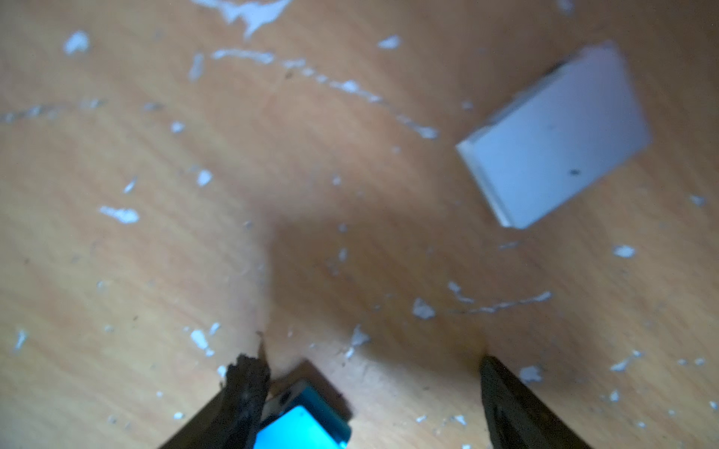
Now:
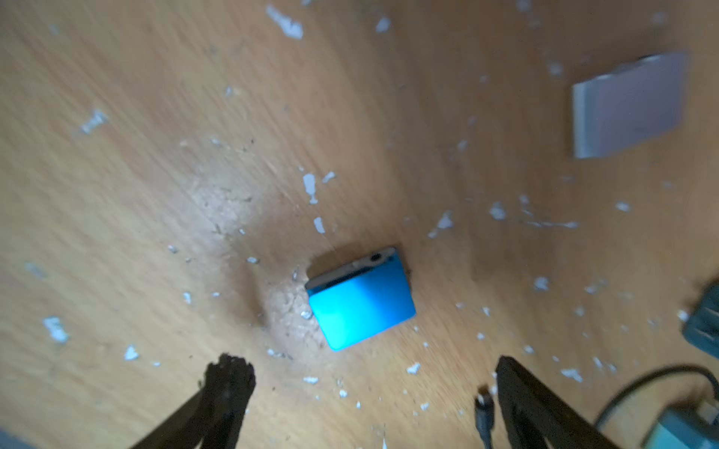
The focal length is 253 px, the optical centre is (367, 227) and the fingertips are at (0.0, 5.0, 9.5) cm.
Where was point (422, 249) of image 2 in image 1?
[344, 370]
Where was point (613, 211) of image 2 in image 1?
[607, 261]
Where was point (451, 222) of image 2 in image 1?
[366, 335]
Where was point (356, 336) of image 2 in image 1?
out of view
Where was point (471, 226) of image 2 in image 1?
[395, 333]
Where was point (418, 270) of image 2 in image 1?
[350, 393]
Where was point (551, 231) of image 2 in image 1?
[512, 312]
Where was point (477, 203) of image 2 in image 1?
[391, 308]
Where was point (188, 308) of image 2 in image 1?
out of view
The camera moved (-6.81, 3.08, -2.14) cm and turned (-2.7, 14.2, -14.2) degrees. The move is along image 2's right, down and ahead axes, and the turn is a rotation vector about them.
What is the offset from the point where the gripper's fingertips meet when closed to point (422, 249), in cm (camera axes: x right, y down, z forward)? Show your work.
In image 1: (344, 370)
Lens distortion: small
With the camera's turn undone = (344, 370) rotated by (2.7, -14.2, 14.2) degrees = (244, 346)
Shift in x = 244 − 422 = -178 px
Pixels from centre = 244 − 367 = -123 px
Depth = (focal length × move right − pixels from centre × move ahead) ÷ shift = (253 × (-6.81) − (-123) × (-2.14)) ÷ (-178) = (-1722.93 − 263.22) ÷ (-178) = -1986.15 ÷ (-178) = 11.2 cm
Right of the camera = (x − centre x) × depth ÷ focal length = (422 − 367) × 11.2 ÷ 253 = 2.4 cm
Down from the camera = (y − centre y) × depth ÷ focal length = (249 − 227) × 11.2 ÷ 253 = 1.0 cm
From the fingertips = (right, down, depth) − fingertips = (2.4, 1.0, 11.2) − (0.0, 5.0, 9.5) = (2.4, -4.0, 1.7) cm
If I closed now, would that point be between the fingertips? no
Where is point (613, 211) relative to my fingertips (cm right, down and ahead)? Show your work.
In image 1: (607, 261)
Lens distortion: small
With the camera's turn undone = (607, 261) rotated by (2.7, -14.2, 14.2) degrees = (497, 285)
Shift in x = 497 − 613 = -116 px
Pixels from centre = 497 − 367 = 130 px
Depth = (focal length × move right − pixels from centre × move ahead) ÷ shift = (253 × (-6.81) − 130 × (-2.14)) ÷ (-116) = (-1722.93 − (-278.2)) ÷ (-116) = -1444.73 ÷ (-116) = 12.5 cm
Right of the camera = (x − centre x) × depth ÷ focal length = (613 − 367) × 12.5 ÷ 253 = 12.2 cm
Down from the camera = (y − centre y) × depth ÷ focal length = (211 − 227) × 12.5 ÷ 253 = -0.8 cm
From the fingertips = (right, down, depth) − fingertips = (12.2, -0.8, 12.5) − (0.0, 5.0, 9.5) = (12.2, -5.8, 3.0) cm
If I closed now, would that point be between the fingertips? no
